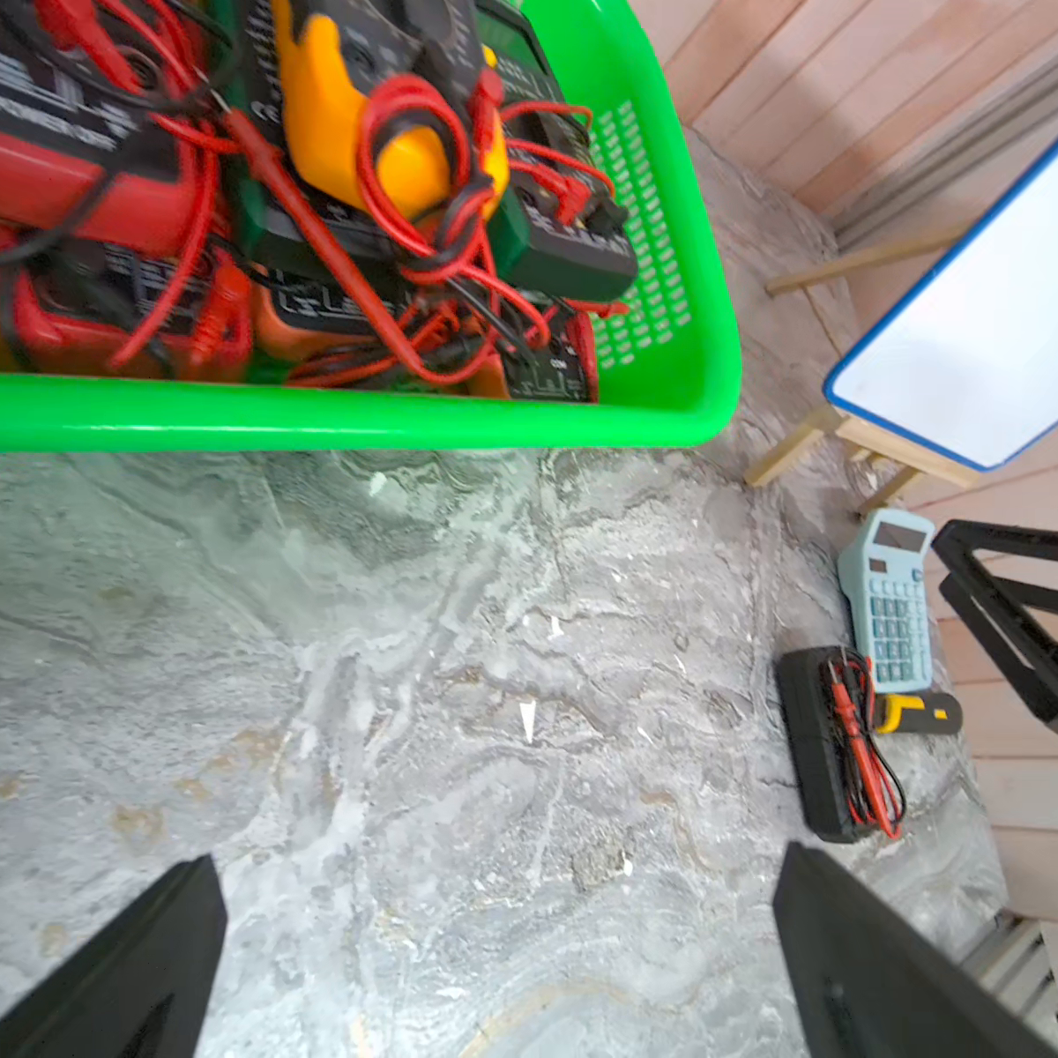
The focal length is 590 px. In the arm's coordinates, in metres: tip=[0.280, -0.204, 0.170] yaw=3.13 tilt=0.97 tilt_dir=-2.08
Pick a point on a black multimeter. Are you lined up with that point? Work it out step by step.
Black multimeter: pixel (576, 258)
Where the gripper would land, going straight down: (258, 818)
Offset right in the image ≈ 0.078 m
Offset up in the image ≈ 0.202 m
Image right, in the arm's axes = (cos(yaw), sin(yaw)) = (cos(3.13), sin(3.13)) = (-1.000, 0.012)
Image up, in the arm's axes = (-sin(yaw), cos(yaw)) = (-0.012, -1.000)
Move = offset right × image right + offset up × image up = 0.078 × (-1.000, 0.012) + 0.202 × (-0.012, -1.000) = (-0.080, -0.201) m
Target = tip + move = (0.280, -0.204) + (-0.080, -0.201) = (0.200, -0.405) m
Distance to move = √((-0.080)² + (-0.201)²) = 0.216 m
Lined up (within 0.02 m)? 0.216 ≥ 0.02, so no
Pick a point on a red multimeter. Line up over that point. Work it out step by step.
Red multimeter: pixel (52, 314)
Where the gripper would land, going straight down: (258, 818)
Offset right in the image ≈ -0.085 m
Offset up in the image ≈ 0.125 m
Image right, in the arm's axes = (cos(yaw), sin(yaw)) = (cos(3.13), sin(3.13)) = (-1.000, 0.012)
Image up, in the arm's axes = (-sin(yaw), cos(yaw)) = (-0.012, -1.000)
Move = offset right × image right + offset up × image up = -0.085 × (-1.000, 0.012) + 0.125 × (-0.012, -1.000) = (0.084, -0.126) m
Target = tip + move = (0.280, -0.204) + (0.084, -0.126) = (0.364, -0.330) m
Distance to move = √(0.084² + (-0.126)²) = 0.151 m
Lined up already (within 0.02 m)? 0.151 ≥ 0.02, so no
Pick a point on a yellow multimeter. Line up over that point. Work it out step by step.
Yellow multimeter: pixel (346, 46)
Where the gripper would land, going straight down: (258, 818)
Offset right in the image ≈ -0.031 m (measured in the arm's xy plane; from this camera angle, the point appears right of the landing spot)
Offset up in the image ≈ 0.188 m
Image right, in the arm's axes = (cos(yaw), sin(yaw)) = (cos(3.13), sin(3.13)) = (-1.000, 0.012)
Image up, in the arm's axes = (-sin(yaw), cos(yaw)) = (-0.012, -1.000)
Move = offset right × image right + offset up × image up = -0.031 × (-1.000, 0.012) + 0.188 × (-0.012, -1.000) = (0.029, -0.188) m
Target = tip + move = (0.280, -0.204) + (0.029, -0.188) = (0.309, -0.392) m
Distance to move = √(0.029² + (-0.188)²) = 0.190 m
Lined up already (within 0.02 m)? 0.190 ≥ 0.02, so no
